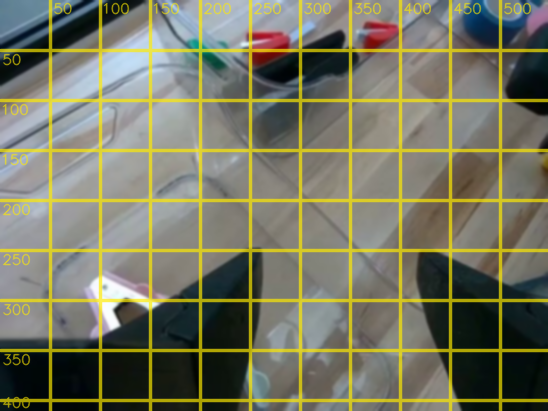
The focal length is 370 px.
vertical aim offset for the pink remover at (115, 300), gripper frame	down 86 mm
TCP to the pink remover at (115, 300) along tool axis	113 mm
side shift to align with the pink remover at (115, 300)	left 139 mm
